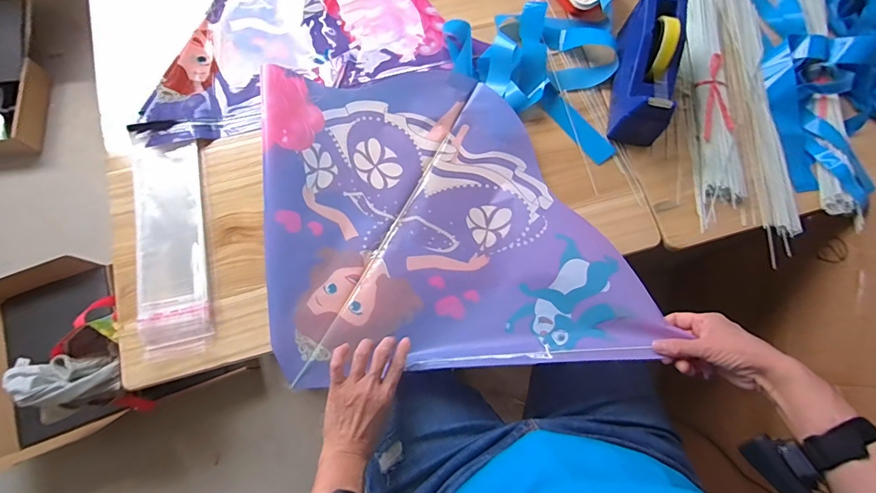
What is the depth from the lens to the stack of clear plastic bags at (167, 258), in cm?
59.2
